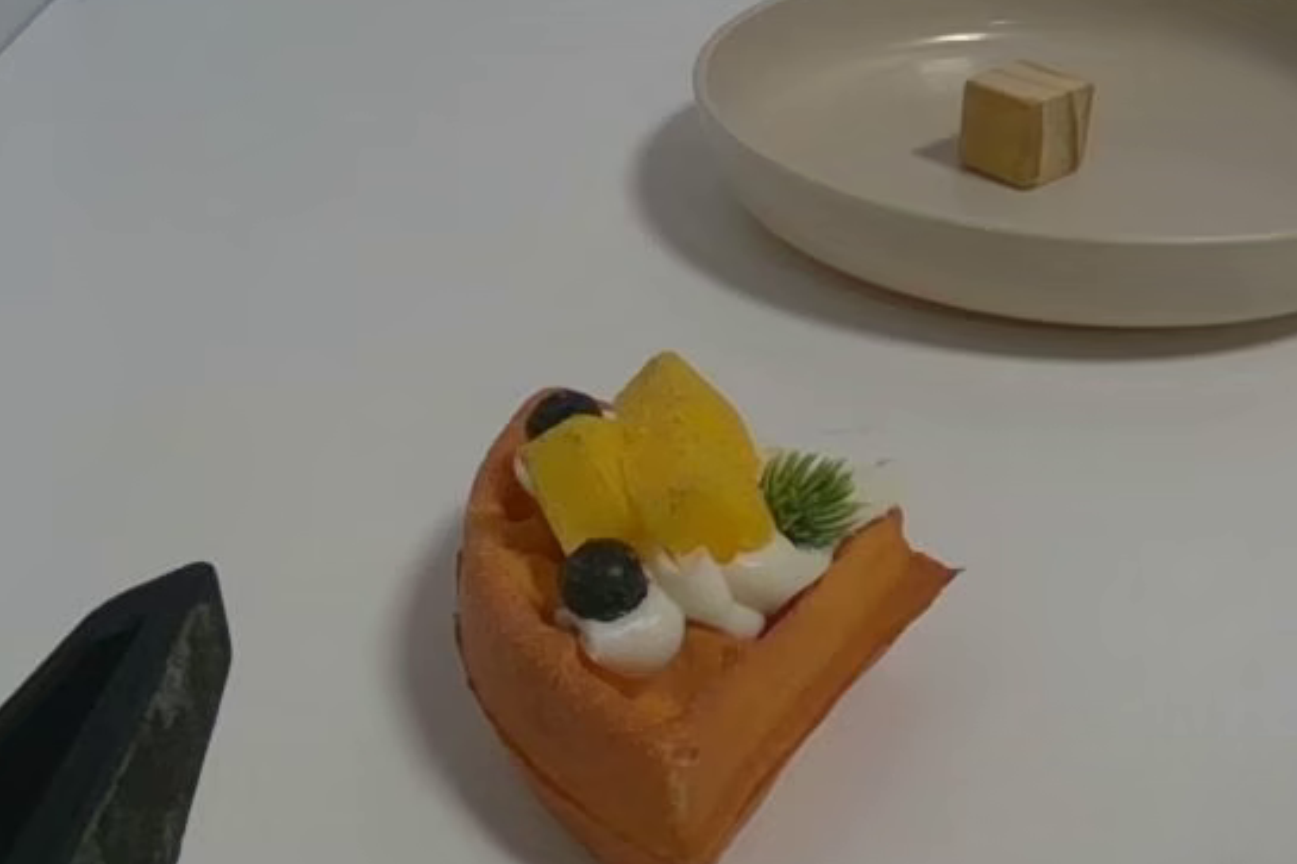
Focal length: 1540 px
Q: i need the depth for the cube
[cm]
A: 41.9cm.
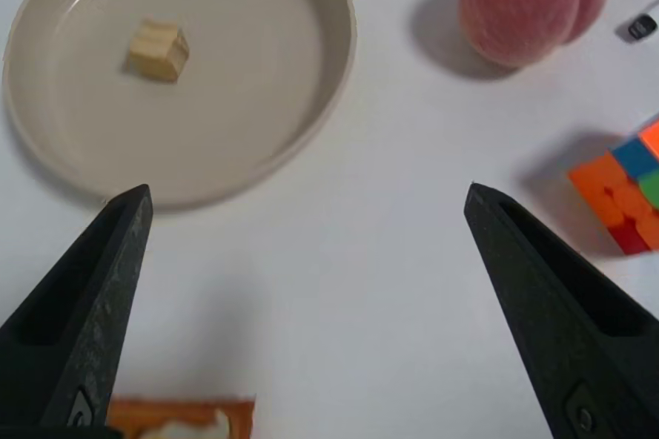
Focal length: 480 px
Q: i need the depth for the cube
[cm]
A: 29.3cm.
